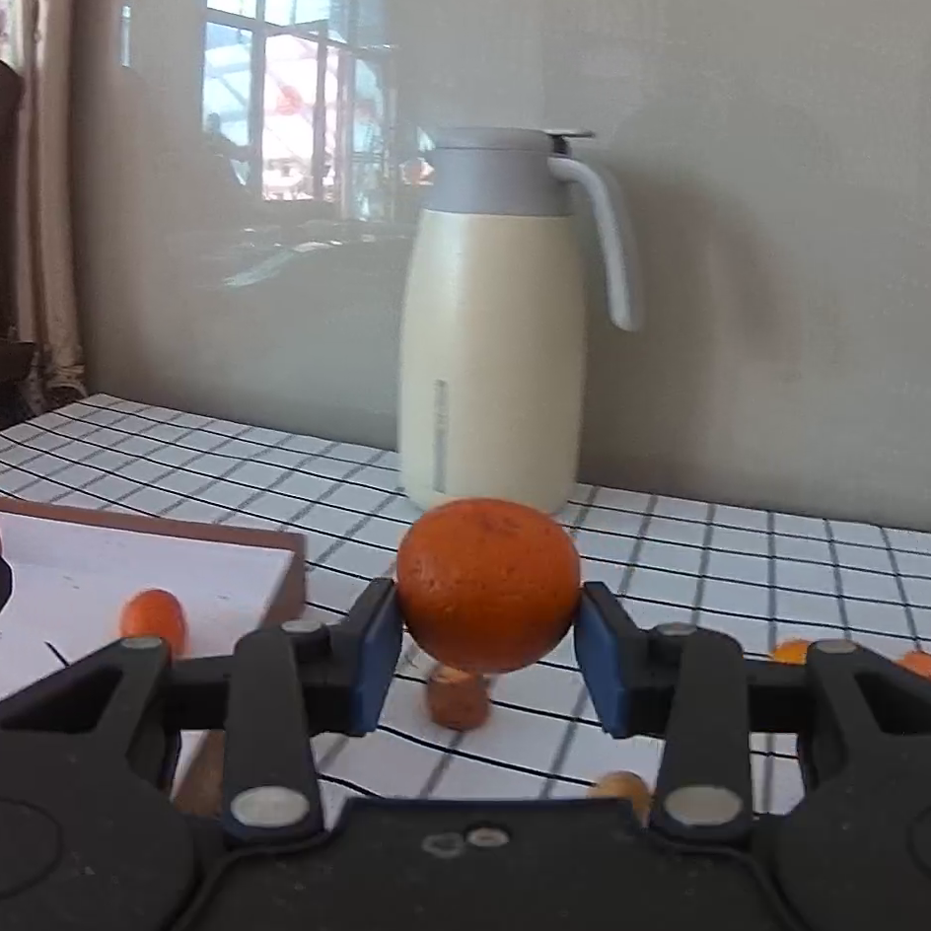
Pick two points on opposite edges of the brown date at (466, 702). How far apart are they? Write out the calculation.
Actual span ~ 3.1 cm
Edges: (425, 692), (490, 709)
Apparent span = sqrt((490 - 425)**2 + (709 - 692)**2) = 67 px
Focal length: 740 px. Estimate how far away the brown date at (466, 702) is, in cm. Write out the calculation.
Distance = focal length * actual span / apparent span = 740 * 3.1 / 67 = 34.2 cm
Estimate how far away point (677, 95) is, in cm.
51.8
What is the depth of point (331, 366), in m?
0.687
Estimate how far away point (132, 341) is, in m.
0.773
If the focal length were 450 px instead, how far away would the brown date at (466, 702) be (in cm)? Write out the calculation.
Distance = focal length * actual span / apparent span = 450 * 3.1 / 67 = 20.8 cm
